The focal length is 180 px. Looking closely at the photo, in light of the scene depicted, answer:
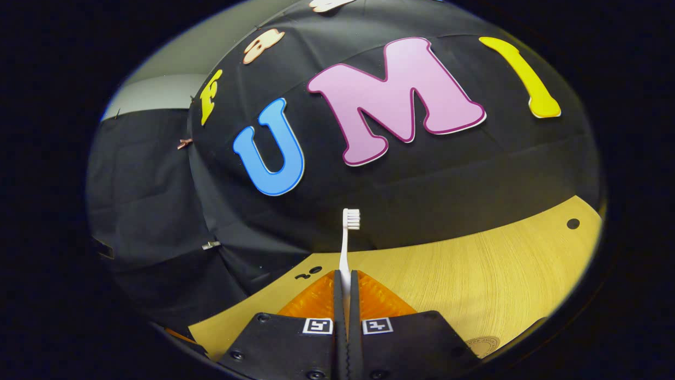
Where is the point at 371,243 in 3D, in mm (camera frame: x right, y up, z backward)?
(108, -195, -531)

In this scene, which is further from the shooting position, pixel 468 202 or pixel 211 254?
pixel 211 254

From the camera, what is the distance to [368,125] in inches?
15.21

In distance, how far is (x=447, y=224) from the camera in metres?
0.392

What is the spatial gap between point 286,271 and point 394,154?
2.427 feet

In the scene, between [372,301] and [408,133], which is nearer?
[372,301]

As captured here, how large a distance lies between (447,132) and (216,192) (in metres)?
1.018

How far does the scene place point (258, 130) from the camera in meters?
0.526

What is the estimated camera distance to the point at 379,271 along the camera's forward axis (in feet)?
1.326

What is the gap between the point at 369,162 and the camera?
0.424 m

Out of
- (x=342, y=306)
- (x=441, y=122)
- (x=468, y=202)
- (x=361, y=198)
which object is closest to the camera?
(x=342, y=306)

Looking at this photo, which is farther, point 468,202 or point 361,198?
point 361,198

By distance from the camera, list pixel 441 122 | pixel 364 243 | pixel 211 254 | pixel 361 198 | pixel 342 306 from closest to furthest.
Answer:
pixel 342 306 < pixel 441 122 < pixel 361 198 < pixel 364 243 < pixel 211 254

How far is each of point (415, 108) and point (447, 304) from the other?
449mm

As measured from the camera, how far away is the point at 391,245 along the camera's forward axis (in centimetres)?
50.2

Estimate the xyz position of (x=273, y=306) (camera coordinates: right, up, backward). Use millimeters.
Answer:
(-187, -383, -376)

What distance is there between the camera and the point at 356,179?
458 mm

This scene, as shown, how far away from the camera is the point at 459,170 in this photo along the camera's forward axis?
0.330 metres

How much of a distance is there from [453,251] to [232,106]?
94.0cm

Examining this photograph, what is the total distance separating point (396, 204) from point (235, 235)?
2.610 feet

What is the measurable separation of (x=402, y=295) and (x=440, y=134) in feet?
1.309

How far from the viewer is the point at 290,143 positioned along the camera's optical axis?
49.5 cm

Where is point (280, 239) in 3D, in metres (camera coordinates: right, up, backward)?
(-0.243, -0.235, -0.687)
